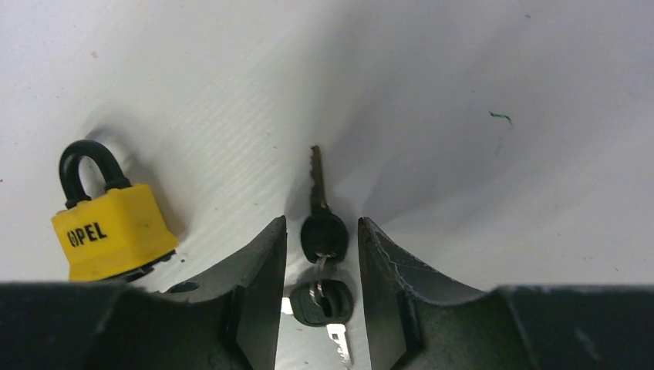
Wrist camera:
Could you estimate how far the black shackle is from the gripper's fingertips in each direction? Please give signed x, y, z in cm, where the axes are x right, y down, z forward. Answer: (-10.6, -3.4, -0.1)
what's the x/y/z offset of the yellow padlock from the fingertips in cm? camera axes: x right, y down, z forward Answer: (-8.6, 0.6, -1.0)
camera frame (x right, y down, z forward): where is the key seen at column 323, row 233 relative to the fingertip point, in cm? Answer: (0.1, 0.5, 0.4)
